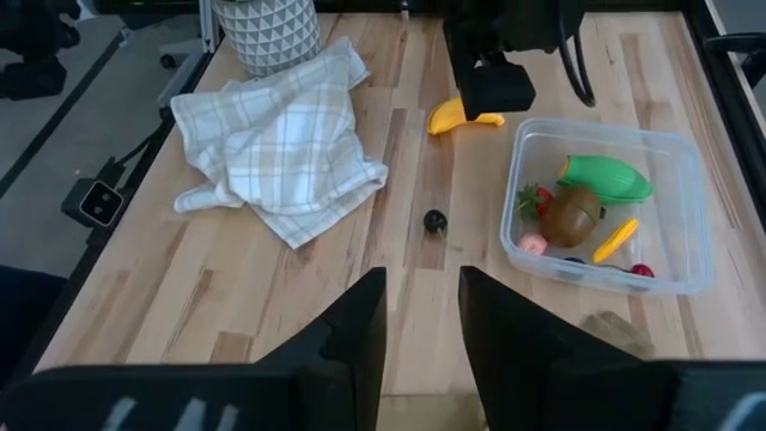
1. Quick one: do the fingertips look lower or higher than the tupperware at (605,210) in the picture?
lower
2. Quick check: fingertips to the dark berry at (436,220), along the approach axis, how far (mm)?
296 mm
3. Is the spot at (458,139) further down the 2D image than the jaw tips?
no
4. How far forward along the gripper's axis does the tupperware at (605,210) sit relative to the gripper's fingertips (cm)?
29.0 cm
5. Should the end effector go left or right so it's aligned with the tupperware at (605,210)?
right
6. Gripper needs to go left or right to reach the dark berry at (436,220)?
right
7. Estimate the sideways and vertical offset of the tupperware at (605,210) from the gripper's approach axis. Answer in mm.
216 mm right / 83 mm down
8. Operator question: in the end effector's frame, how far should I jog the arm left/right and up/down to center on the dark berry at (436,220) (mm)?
38 mm right / 97 mm down
